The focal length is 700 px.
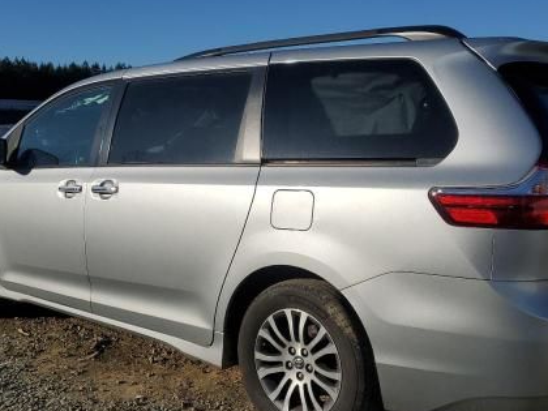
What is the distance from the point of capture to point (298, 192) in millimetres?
3225

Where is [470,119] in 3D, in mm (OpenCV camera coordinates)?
(808, -354, 2917)

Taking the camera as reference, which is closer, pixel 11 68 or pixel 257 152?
pixel 257 152

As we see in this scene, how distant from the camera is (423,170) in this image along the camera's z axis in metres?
2.92

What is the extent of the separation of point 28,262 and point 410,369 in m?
2.86

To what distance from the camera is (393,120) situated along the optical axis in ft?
10.3

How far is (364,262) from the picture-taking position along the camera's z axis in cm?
297

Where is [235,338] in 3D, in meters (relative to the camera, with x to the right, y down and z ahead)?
(-0.20, 0.69, 3.62)

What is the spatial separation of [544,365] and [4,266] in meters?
3.69

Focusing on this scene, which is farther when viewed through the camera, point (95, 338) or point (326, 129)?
point (95, 338)

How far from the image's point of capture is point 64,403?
3758 millimetres

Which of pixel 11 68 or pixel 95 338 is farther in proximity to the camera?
pixel 11 68

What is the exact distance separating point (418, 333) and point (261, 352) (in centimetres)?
87

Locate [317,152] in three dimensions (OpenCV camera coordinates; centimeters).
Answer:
(21, -25, 332)

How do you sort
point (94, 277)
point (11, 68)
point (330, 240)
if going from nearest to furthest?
point (330, 240)
point (94, 277)
point (11, 68)

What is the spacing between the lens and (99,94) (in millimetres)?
4541

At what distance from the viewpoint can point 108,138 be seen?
169 inches

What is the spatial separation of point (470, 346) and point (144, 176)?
79.8 inches

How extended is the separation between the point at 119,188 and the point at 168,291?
0.69m

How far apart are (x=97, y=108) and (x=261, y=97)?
139cm

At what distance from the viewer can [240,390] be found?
13.1ft

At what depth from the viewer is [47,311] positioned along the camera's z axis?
557cm

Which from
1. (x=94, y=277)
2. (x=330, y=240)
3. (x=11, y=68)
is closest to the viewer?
(x=330, y=240)
